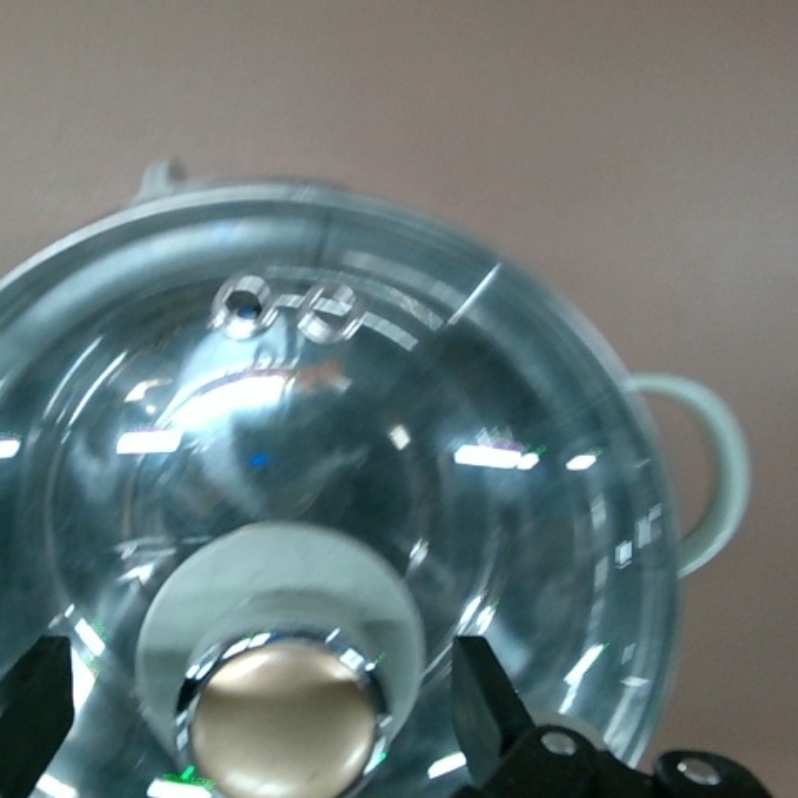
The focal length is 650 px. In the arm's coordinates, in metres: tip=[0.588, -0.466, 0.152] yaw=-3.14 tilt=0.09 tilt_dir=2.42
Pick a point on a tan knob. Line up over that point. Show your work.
Tan knob: at (275, 732)
Going straight down, the gripper lands at: (264, 649)
Error right in the image: about 0.002 m
Error up in the image: about -0.001 m
Image right, in the arm's axes = (cos(yaw), sin(yaw)) = (cos(-3.14), sin(-3.14)) = (-1.000, -0.002)
Image up, in the arm's axes = (-sin(yaw), cos(yaw)) = (0.002, -1.000)
Move = error right * image right + error up * image up = 0.002 * (-1.000, -0.002) + (-0.001) * (0.002, -1.000) = (-0.002, 0.001) m
Target = tip + move = (0.588, -0.466) + (-0.002, 0.001) = (0.586, -0.465) m
Distance to move = sqrt((-0.002)^2 + 0.001^2) = 0.002 m
Lined up before moving (within 0.02 m)? 0.002 < 0.02, so yes
